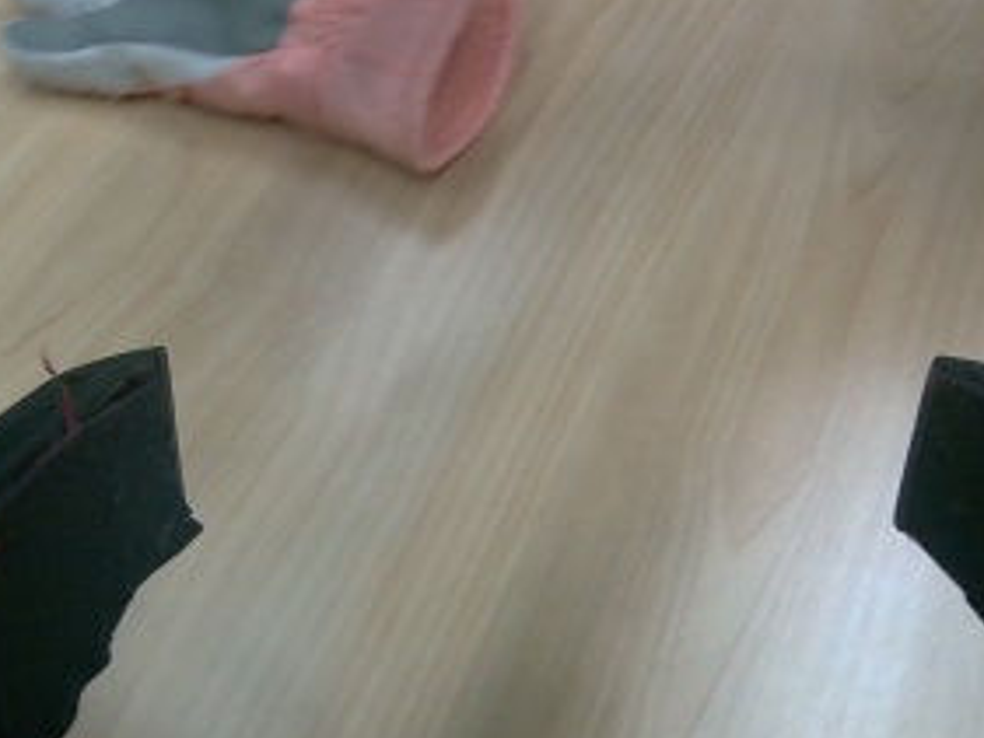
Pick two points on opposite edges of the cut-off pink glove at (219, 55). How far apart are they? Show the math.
Actual span ≈ 18.9 cm
Edge pixels: (5, 55), (513, 55)
Span in pixels = 513 − 5 = 508 px
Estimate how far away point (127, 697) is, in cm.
19.3
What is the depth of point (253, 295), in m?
0.25
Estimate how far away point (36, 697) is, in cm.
6.1
